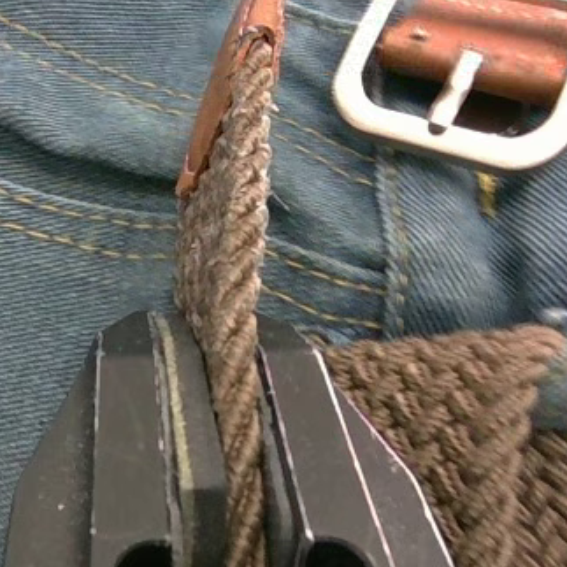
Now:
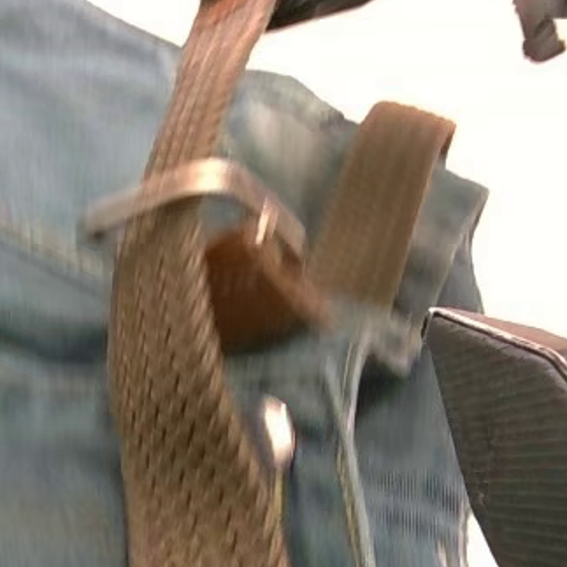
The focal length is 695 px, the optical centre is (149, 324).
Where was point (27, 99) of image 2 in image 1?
out of view
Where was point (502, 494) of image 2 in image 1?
on the gripper
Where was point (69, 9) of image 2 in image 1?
out of view
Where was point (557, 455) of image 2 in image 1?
on the gripper
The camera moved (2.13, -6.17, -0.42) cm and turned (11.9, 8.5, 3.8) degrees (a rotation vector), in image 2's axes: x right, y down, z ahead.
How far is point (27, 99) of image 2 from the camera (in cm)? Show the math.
Match in image 1: out of view, so can't triangulate
Depth by eye: about 28.1 cm
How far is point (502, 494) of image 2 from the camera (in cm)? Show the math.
Match in image 1: it moves with the camera, so can't triangulate
Depth by eye: about 8.4 cm
